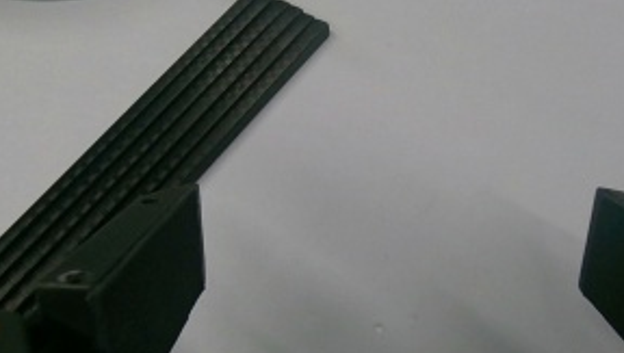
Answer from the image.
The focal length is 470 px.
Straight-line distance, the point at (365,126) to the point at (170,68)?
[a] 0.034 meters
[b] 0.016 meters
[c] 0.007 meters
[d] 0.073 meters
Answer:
[d] 0.073 meters
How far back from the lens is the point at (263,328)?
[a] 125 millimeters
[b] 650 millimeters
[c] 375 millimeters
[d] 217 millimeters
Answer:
[a] 125 millimeters
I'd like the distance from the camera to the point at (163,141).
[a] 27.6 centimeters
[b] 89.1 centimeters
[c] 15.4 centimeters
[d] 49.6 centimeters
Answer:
[c] 15.4 centimeters
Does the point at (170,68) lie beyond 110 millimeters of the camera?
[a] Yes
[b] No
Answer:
[a] Yes
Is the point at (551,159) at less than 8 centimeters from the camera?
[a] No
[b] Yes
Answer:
[a] No
